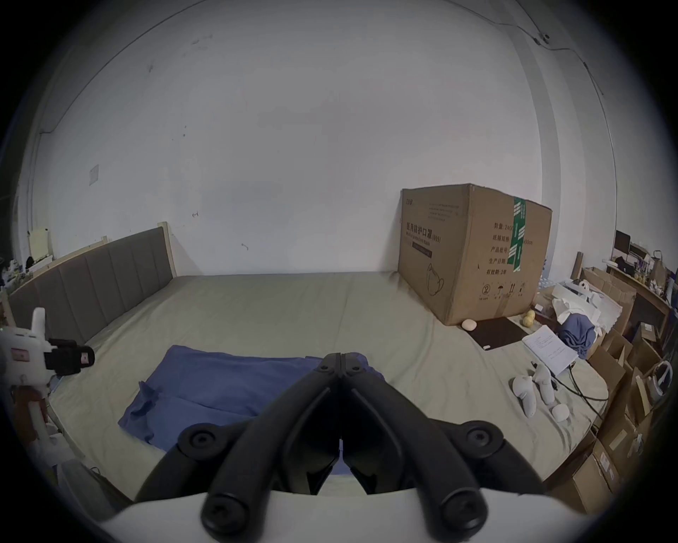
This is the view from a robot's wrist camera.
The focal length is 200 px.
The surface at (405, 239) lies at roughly 106.2 centimetres from the camera.
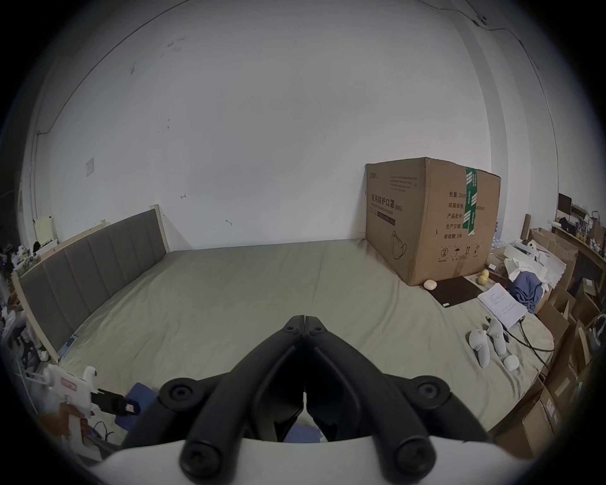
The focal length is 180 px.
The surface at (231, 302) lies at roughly 60.2 centimetres from the camera.
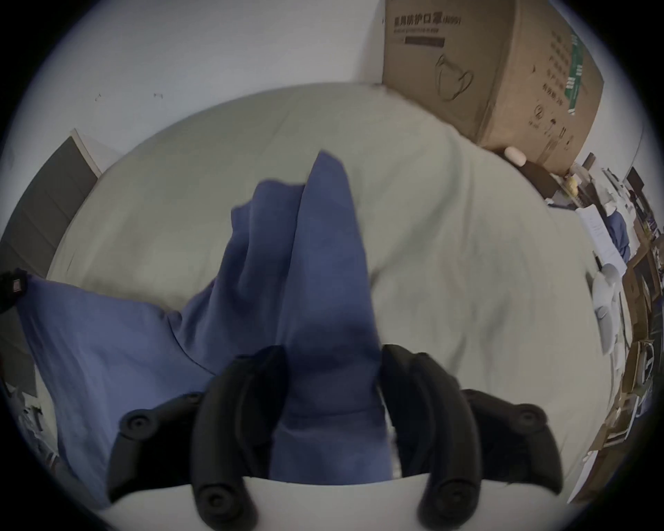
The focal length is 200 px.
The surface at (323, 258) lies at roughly 12.7 centimetres from the camera.
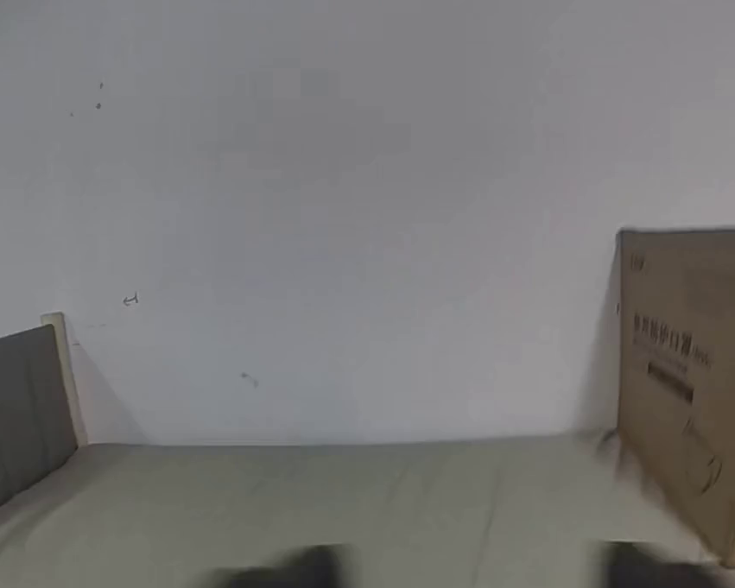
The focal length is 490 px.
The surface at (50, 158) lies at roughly 125.4 centimetres from the camera.
